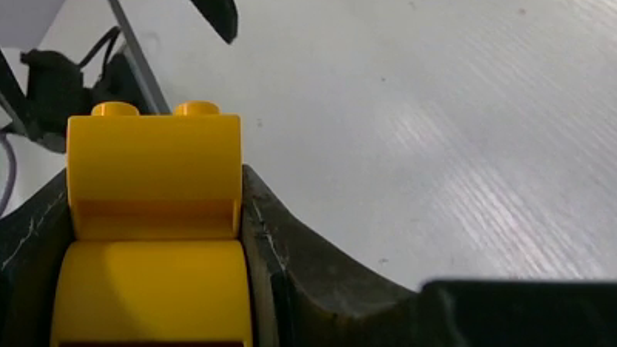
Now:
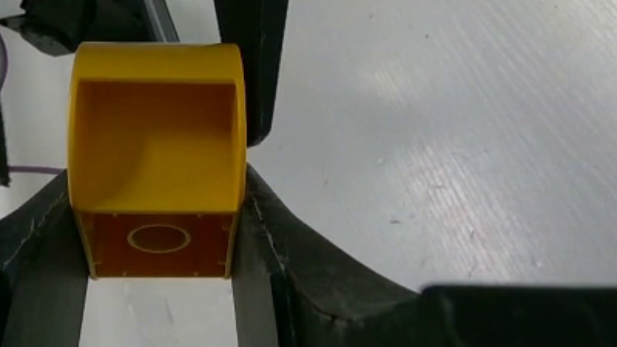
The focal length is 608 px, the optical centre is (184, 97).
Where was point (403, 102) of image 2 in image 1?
[372, 144]
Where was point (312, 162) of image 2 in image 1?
[302, 216]
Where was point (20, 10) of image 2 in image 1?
[18, 112]
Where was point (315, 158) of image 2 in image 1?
[304, 211]
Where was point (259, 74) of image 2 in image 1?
moved
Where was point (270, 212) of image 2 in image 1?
on the gripper
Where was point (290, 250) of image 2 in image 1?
on the gripper
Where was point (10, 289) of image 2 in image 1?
on the gripper
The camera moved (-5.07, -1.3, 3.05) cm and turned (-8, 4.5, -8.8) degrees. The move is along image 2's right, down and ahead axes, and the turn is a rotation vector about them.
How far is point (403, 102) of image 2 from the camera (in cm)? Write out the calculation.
Match in image 1: (372, 144)
Lens distortion: small
Corrected for the turn = (372, 144) rotated by (8, -4.5, 8.8) degrees = (318, 83)
Disparity in x = 318 - 403 = -85 px
Pixels from centre = 318 - 184 = 134 px
Depth = (focal length * move right - pixels from centre * move ahead) / disparity = (608 * (-5.07) - 134 * 3.05) / (-85) = (-3082.56 - 408.7) / (-85) = -3491.26 / (-85) = 41.1 cm
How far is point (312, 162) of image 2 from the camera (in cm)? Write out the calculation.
Match in image 1: (302, 216)
Lens distortion: small
Corrected for the turn = (302, 216) rotated by (8, -4.5, 8.8) degrees = (239, 142)
Disparity in x = 239 - 312 = -73 px
Pixels from centre = 239 - 184 = 55 px
Depth = (focal length * move right - pixels from centre * move ahead) / disparity = (608 * (-5.07) - 55 * 3.05) / (-73) = (-3082.56 - 167.75) / (-73) = -3250.31 / (-73) = 44.5 cm
